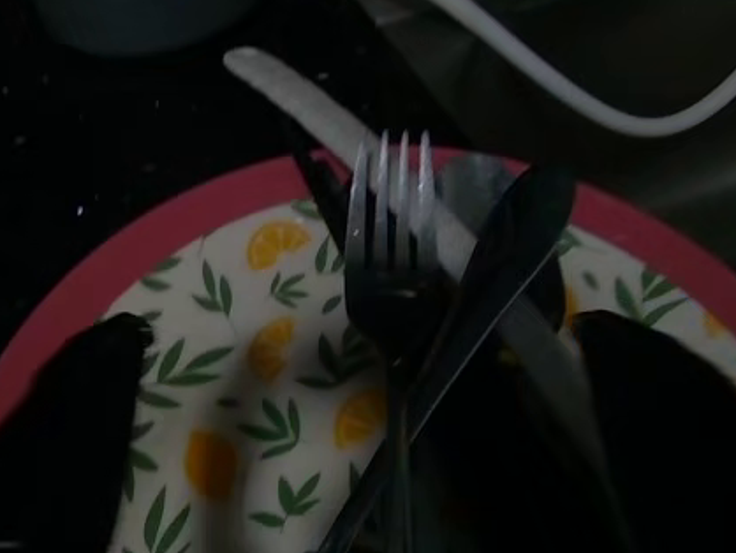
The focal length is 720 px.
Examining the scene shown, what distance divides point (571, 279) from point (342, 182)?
74 mm

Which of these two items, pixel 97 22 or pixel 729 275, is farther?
pixel 97 22

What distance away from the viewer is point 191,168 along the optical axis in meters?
0.253

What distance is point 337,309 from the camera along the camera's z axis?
0.681 ft

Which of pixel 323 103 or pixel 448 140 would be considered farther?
pixel 448 140

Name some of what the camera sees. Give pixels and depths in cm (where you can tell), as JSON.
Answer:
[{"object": "fork", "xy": [393, 231], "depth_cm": 19.2}, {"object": "spoon", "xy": [502, 250]}, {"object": "knife", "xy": [309, 110], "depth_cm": 23.3}]

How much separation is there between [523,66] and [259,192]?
0.631 feet

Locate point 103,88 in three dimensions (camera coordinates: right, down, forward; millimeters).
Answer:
(-107, -76, 277)

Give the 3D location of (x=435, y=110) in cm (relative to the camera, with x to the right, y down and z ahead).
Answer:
(2.6, -6.5, 27.8)

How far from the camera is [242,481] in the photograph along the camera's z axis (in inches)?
7.14

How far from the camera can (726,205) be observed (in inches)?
20.21

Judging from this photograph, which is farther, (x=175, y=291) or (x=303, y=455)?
(x=175, y=291)

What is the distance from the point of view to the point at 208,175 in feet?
0.823

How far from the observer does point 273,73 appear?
0.814 feet

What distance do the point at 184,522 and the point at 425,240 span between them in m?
0.093

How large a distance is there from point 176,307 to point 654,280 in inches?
5.40

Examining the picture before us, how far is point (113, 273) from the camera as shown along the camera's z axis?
0.679ft

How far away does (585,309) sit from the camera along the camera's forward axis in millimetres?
213
